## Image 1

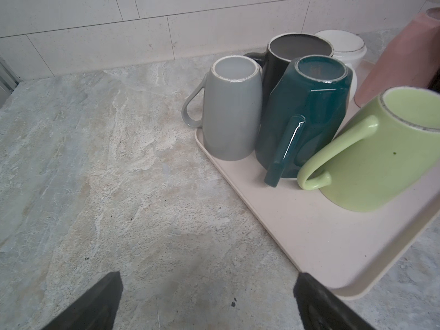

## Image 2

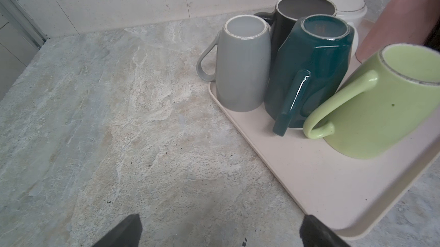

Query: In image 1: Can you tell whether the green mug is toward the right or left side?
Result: right
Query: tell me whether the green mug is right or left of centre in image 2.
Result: right
